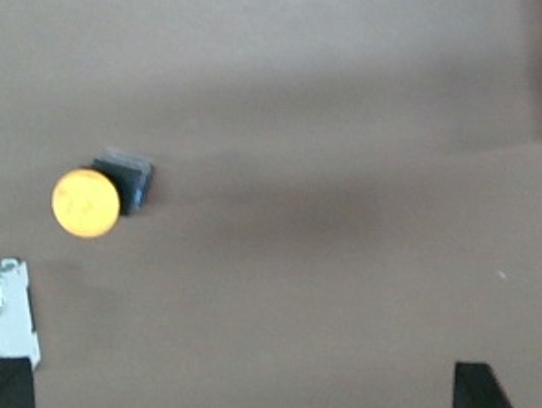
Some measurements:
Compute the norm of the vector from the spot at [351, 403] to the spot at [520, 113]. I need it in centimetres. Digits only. 23.6
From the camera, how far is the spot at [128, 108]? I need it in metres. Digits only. 0.477
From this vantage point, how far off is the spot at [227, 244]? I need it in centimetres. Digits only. 49.8
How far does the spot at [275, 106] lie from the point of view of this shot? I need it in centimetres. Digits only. 47.2
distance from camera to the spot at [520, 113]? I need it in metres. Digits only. 0.465
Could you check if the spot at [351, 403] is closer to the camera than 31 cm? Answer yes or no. No
